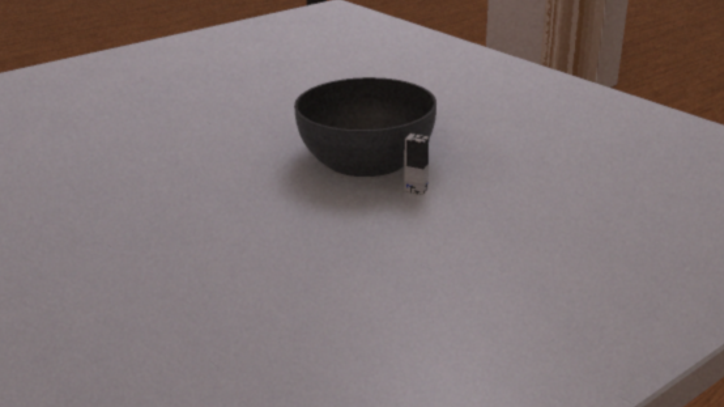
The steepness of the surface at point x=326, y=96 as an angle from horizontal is 84°.
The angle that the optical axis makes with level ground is 29°.
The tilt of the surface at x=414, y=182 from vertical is 0°.
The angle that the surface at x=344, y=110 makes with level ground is 67°.
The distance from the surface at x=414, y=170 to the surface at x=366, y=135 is 5 cm.
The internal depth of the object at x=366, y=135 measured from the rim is 5 cm.
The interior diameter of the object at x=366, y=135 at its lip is 12 cm.
